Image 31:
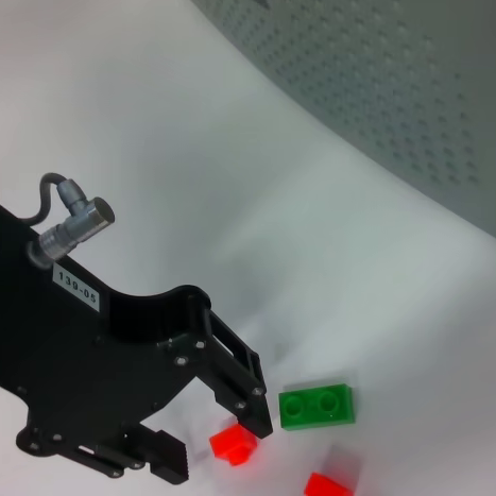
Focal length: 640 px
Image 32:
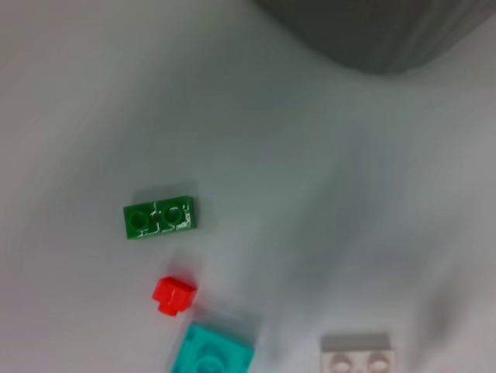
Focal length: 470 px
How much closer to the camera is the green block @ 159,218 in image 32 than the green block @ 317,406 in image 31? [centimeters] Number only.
6.3

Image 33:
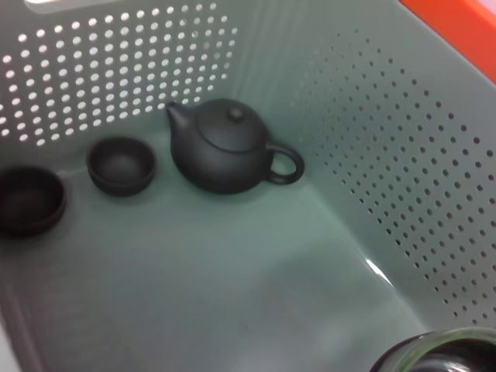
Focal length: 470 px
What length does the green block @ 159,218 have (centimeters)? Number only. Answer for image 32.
3.3

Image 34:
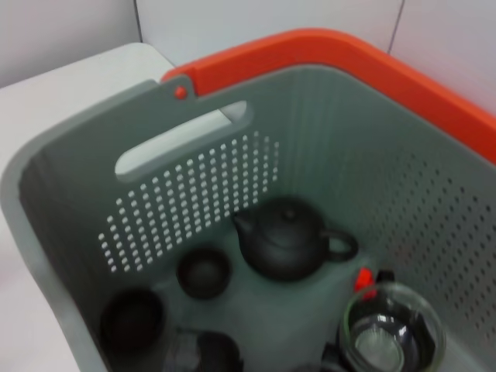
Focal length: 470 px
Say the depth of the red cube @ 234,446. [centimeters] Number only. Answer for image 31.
28.2

